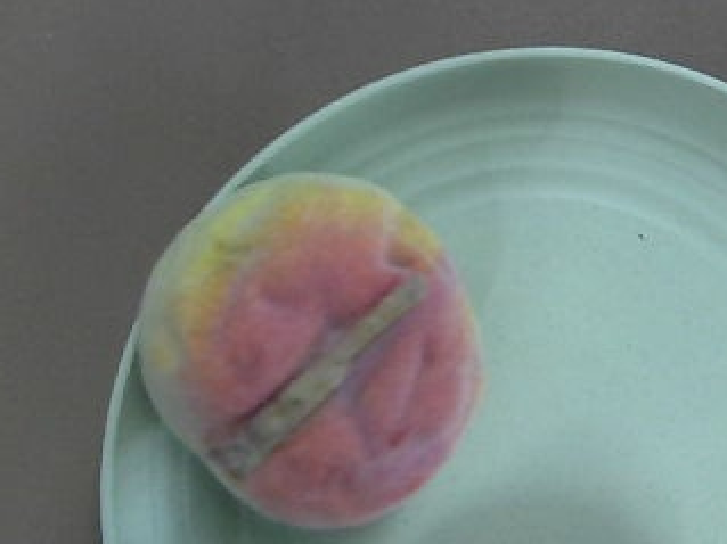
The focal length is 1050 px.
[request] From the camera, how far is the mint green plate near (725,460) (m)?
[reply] 0.297 m.
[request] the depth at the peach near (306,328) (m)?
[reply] 0.229 m.
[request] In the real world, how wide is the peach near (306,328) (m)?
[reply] 0.082 m.
